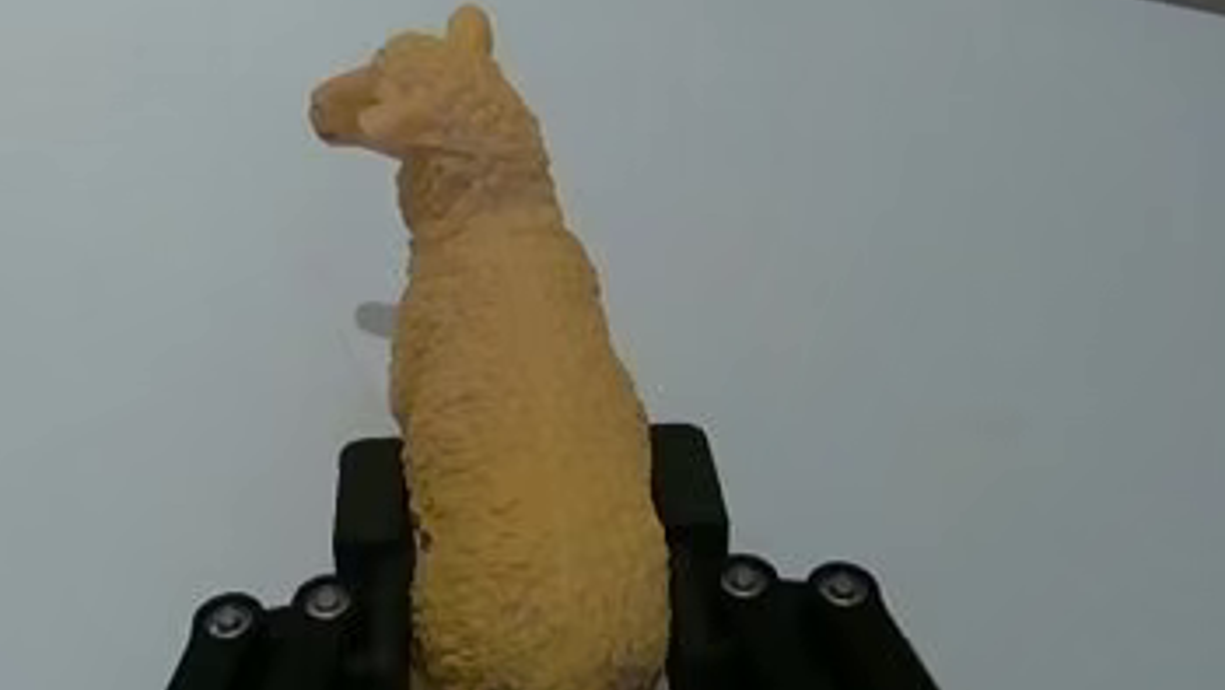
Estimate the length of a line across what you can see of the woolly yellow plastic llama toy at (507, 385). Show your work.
True span ≈ 2.8 cm
Opposite edges: (394, 406), (625, 364)
Span in the image = √((625 - 394)² + (406 - 364)²) = 235 px
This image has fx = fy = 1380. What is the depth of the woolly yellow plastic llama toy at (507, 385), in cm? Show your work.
Depth = focal length × true span / span in the image = 1380 × 2.8 / 235 = 16.4 cm
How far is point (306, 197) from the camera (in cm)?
23.0
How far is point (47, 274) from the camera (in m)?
0.21
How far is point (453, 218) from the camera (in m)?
0.16
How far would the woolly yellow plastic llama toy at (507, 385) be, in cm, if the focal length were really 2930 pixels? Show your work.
Depth = focal length × true span / span in the image = 2930 × 2.8 / 235 = 34.9 cm
